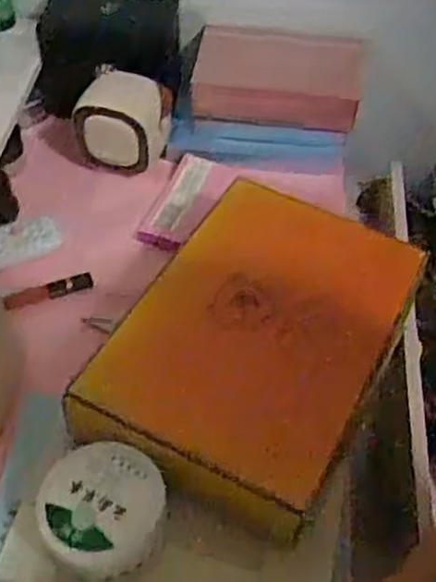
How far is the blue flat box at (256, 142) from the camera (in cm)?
86.3
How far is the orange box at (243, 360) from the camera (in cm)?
63.2
